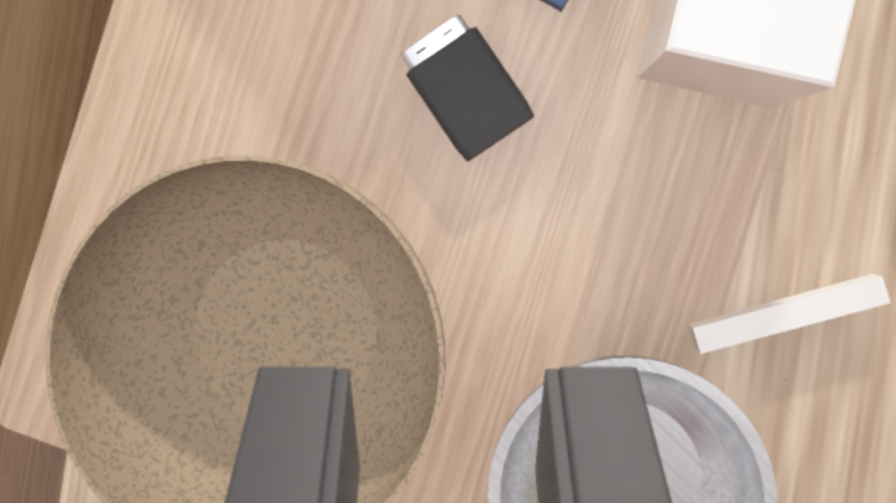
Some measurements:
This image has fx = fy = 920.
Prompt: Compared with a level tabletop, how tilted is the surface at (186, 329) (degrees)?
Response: 40

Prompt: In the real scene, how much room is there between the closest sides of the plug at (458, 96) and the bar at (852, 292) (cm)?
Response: 9.1

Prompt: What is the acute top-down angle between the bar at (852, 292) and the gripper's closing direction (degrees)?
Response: 16

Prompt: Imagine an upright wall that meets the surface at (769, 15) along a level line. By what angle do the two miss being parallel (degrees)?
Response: 90

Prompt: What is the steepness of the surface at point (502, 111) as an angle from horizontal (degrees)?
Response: 1

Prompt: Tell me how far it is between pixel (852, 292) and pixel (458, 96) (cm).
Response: 14.9

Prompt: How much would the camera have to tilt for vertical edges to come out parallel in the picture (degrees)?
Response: 84

